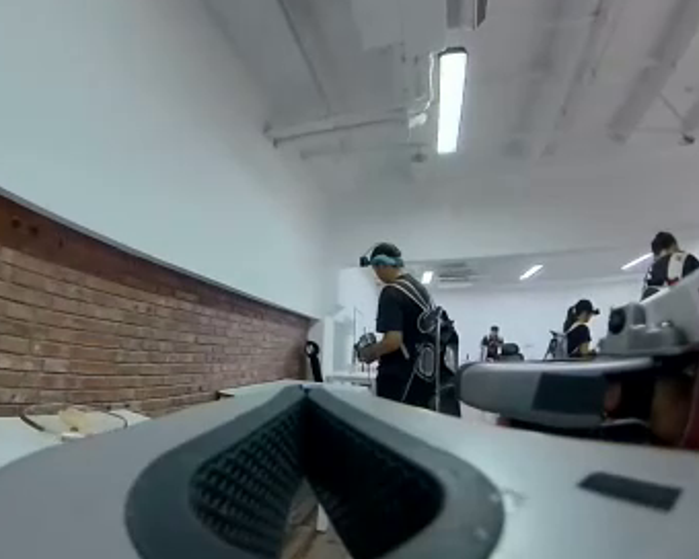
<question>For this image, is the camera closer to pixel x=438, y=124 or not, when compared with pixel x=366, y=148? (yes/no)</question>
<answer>Yes.</answer>
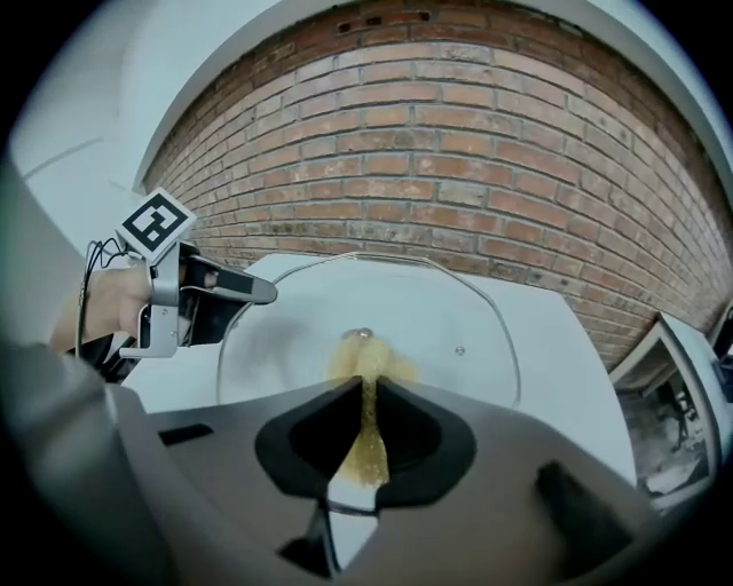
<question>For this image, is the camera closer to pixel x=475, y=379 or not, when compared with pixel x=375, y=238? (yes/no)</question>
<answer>Yes.</answer>
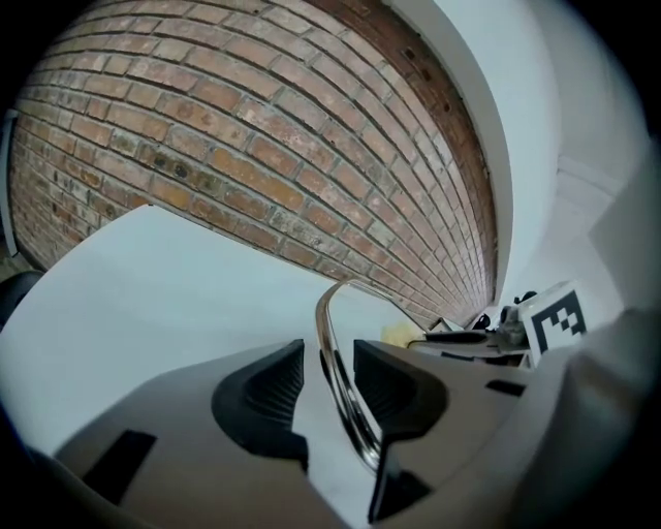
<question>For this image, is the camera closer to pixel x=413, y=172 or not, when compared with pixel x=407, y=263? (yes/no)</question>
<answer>Yes.</answer>
